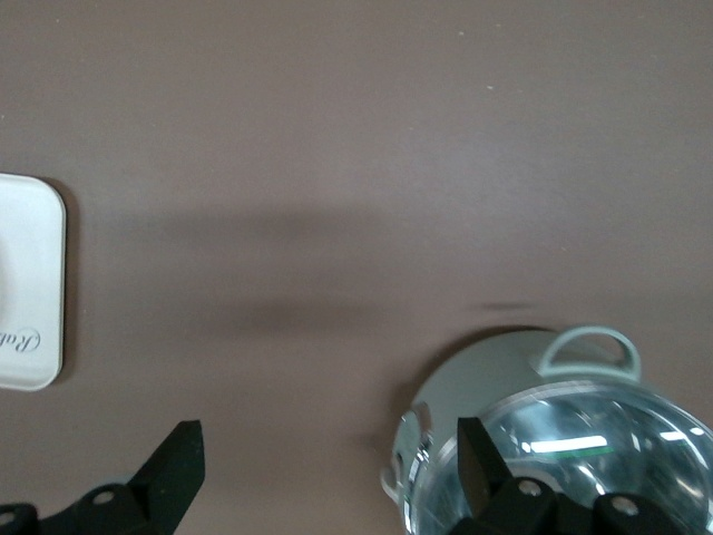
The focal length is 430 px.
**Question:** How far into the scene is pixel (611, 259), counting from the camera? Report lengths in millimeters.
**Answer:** 413 millimeters

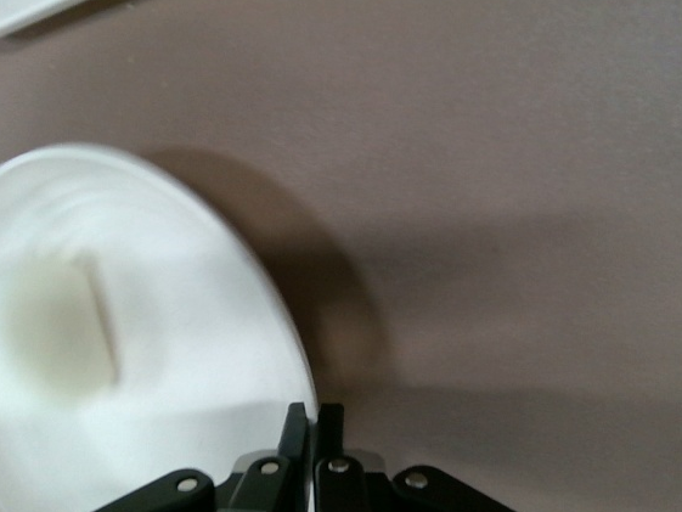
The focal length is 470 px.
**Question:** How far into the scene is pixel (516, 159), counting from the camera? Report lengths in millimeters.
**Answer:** 135 millimeters

